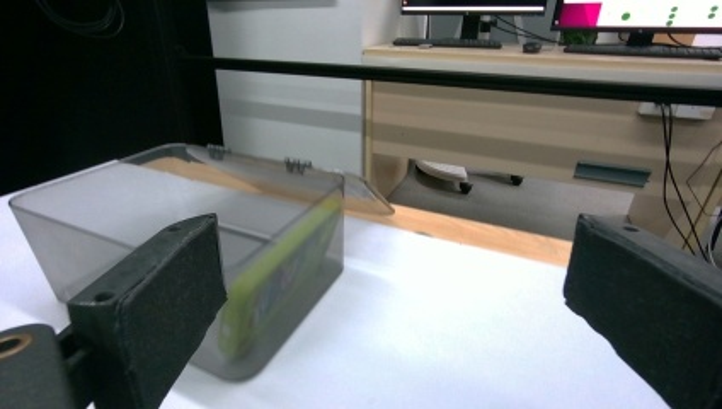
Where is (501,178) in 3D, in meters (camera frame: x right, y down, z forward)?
(0.824, -0.152, 2.150)

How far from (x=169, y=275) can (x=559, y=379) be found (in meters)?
0.280

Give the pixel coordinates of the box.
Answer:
[242,256]

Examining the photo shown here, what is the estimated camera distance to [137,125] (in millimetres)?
1518

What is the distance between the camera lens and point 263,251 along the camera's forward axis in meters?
0.236

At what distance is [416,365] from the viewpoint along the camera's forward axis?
27.1cm

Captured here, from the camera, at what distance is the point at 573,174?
130.0 cm

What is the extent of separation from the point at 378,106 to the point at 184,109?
2.590 ft

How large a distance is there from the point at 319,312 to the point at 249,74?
1.565 m

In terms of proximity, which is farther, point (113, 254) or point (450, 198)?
point (450, 198)

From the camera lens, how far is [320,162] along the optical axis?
1691 mm

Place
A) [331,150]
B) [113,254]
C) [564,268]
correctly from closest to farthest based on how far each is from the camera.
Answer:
[113,254] < [564,268] < [331,150]

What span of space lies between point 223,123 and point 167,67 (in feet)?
1.505

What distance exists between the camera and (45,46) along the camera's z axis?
119.8cm

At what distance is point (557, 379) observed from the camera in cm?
25.8

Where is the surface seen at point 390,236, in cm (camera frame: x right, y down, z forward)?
(3.6, 3.7, 43.4)

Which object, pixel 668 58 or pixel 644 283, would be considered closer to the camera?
pixel 644 283

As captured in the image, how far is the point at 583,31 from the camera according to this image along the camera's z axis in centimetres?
141.6
